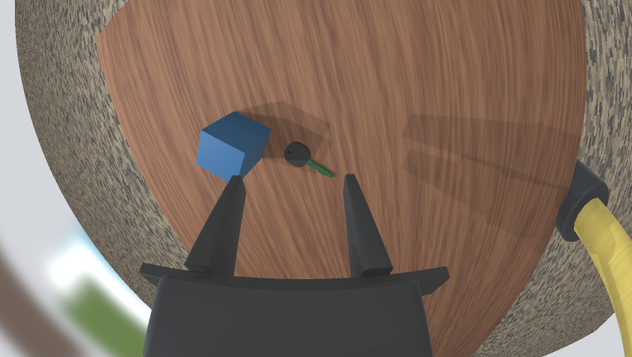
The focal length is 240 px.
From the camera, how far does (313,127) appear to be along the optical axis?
195 mm

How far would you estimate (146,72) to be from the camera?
198mm

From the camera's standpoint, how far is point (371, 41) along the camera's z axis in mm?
148

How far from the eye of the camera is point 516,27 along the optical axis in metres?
0.109

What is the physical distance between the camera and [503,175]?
0.173 meters

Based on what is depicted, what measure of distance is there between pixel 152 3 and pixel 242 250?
0.329 metres

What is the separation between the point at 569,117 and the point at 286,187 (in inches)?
11.74

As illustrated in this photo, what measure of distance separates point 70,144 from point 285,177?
2689 mm

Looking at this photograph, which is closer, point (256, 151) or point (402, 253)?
point (256, 151)

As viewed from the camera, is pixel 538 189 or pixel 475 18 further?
pixel 538 189

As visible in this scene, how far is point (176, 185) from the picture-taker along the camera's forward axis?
0.901ft

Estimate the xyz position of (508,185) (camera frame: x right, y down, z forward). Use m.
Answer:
(0.187, 0.009, 0.177)

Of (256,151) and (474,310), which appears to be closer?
(256,151)

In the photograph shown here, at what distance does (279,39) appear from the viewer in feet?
0.528

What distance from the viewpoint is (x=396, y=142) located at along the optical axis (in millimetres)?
185

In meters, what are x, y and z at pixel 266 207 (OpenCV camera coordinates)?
(-0.054, 0.032, 0.254)

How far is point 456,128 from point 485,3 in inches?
4.21
